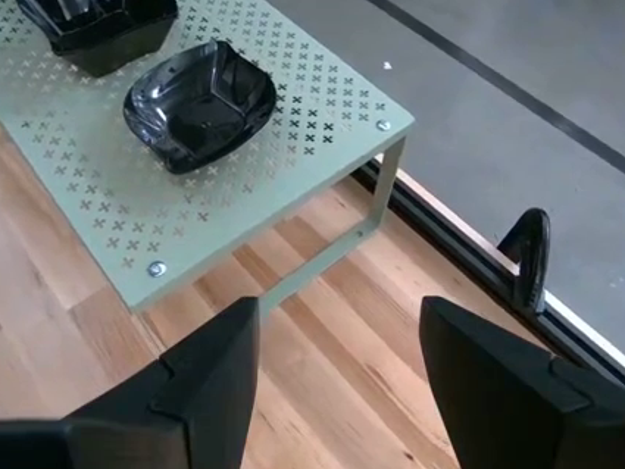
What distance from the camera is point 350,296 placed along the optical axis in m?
0.401

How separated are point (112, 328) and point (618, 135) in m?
1.935

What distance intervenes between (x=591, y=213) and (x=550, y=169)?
7.88 inches

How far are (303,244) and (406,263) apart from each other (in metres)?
0.092

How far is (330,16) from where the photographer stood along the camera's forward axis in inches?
79.93

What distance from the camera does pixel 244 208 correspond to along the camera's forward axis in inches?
10.80

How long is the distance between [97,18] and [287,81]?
14.7 cm

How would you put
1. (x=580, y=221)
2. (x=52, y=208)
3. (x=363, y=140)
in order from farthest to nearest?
1. (x=580, y=221)
2. (x=52, y=208)
3. (x=363, y=140)

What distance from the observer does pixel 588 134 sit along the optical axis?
1.754 metres

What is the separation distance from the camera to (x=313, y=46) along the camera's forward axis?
35.4 cm

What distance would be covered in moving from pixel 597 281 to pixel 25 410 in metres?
1.521

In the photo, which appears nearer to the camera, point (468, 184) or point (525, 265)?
point (525, 265)

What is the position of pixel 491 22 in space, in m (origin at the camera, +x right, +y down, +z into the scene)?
(0.777, -0.918, 2.074)

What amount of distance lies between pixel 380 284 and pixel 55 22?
1.027 feet

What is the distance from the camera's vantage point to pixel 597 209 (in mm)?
1577

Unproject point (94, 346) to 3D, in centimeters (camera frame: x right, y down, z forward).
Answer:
(-16.8, 8.6, 36.3)

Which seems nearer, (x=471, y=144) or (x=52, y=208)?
(x=52, y=208)

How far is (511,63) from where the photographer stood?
6.360 ft

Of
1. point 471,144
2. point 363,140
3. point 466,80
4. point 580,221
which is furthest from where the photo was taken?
point 466,80

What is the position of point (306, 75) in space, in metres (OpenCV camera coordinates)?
(-0.004, -0.112, 0.336)

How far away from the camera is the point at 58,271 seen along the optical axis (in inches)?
15.49

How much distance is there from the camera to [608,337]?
1.340m

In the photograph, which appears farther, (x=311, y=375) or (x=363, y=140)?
(x=311, y=375)
